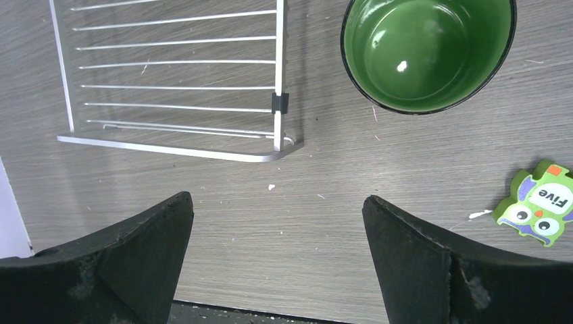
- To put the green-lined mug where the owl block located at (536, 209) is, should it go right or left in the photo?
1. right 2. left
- 1. right
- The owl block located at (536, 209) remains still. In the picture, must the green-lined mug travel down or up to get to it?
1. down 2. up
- 1. down
